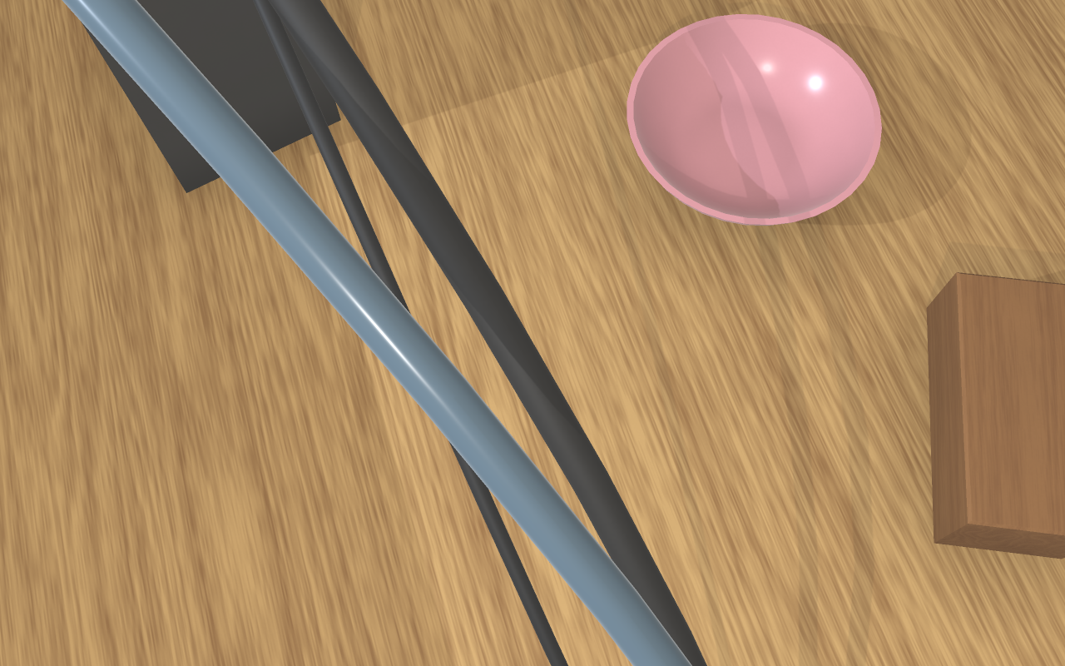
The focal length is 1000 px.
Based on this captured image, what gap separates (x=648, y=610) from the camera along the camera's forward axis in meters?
0.122

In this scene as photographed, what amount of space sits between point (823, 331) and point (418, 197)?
0.335 metres

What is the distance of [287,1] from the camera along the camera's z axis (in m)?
0.128

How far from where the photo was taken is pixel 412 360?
0.109 metres

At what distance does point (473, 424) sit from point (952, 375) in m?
0.336

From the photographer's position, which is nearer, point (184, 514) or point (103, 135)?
point (184, 514)

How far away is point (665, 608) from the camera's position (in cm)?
15.5

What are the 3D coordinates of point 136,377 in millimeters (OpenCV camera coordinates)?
(-170, 19, 429)

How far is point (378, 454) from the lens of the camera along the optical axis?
0.415 m

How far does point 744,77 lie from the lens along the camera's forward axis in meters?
0.480

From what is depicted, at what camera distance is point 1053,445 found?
0.376m

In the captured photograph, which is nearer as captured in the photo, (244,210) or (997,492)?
(997,492)

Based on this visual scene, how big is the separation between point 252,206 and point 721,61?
1.332 feet

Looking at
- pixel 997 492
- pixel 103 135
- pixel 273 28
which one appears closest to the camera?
pixel 273 28

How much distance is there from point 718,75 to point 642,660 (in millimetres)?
400

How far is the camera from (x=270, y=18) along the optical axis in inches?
7.54

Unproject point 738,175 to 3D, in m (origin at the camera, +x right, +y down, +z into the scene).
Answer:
(0.095, -0.073, 0.463)
